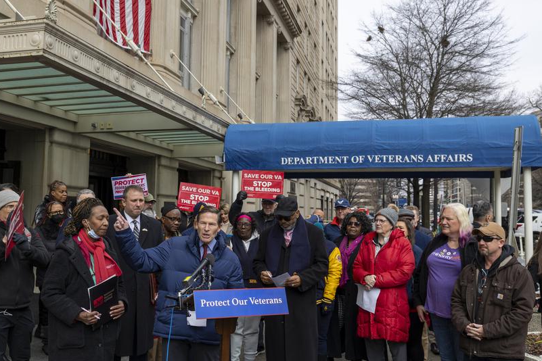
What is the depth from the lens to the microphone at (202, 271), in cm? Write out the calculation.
Edge pixels: (206, 254), (206, 289)
Actual span parallel to the image plane ≈ 26.0 cm
Apparent span = 289 − 254 = 35 px
Focal length ≈ 530 px
Distance = focal length × actual span ÷ apparent span = 530 × 26.0 ÷ 35 = 393.7 cm
